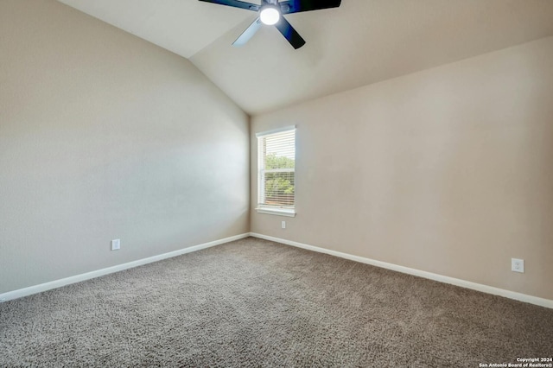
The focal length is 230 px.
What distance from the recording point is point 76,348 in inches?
60.3

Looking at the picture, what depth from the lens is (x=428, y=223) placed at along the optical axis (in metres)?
2.63

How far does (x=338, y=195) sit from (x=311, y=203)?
0.48 metres

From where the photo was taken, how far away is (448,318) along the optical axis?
6.14ft

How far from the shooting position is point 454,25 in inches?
84.5

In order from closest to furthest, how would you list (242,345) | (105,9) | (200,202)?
(242,345), (105,9), (200,202)

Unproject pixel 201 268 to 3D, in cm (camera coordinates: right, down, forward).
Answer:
(-95, 108, 296)

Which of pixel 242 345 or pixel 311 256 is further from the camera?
pixel 311 256

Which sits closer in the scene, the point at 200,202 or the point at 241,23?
the point at 241,23

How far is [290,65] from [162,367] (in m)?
3.31

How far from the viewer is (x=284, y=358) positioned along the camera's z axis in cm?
145

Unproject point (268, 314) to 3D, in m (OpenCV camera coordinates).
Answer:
(-0.07, 1.09, 1.92)

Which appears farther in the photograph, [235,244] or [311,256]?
[235,244]

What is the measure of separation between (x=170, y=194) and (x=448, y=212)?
349cm

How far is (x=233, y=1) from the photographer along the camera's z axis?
1842 millimetres

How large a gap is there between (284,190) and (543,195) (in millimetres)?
3015

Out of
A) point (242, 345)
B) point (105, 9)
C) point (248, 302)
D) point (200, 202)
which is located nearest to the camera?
point (242, 345)

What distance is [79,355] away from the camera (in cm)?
147

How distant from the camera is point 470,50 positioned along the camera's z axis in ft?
7.56

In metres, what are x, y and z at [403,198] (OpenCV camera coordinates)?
(1.53, 0.17, 2.81)

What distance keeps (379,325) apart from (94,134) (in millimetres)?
3433

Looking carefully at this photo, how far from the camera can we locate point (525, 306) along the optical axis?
2041mm

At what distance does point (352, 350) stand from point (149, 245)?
9.07ft
